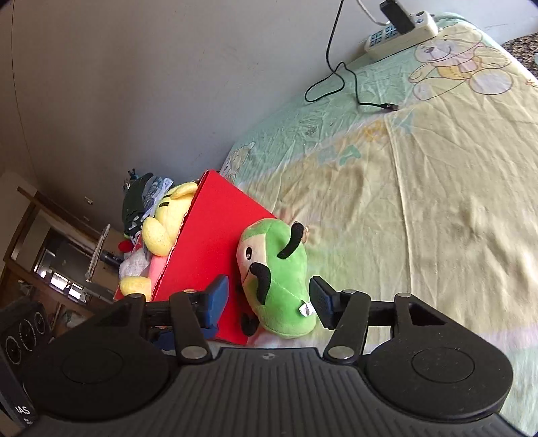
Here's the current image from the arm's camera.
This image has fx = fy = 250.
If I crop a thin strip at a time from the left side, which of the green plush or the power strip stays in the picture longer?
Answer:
the power strip
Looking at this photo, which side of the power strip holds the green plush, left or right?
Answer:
left
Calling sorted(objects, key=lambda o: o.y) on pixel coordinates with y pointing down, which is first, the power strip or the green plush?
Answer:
the power strip
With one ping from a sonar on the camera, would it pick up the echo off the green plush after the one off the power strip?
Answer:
no
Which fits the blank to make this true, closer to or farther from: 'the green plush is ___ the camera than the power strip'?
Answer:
closer to
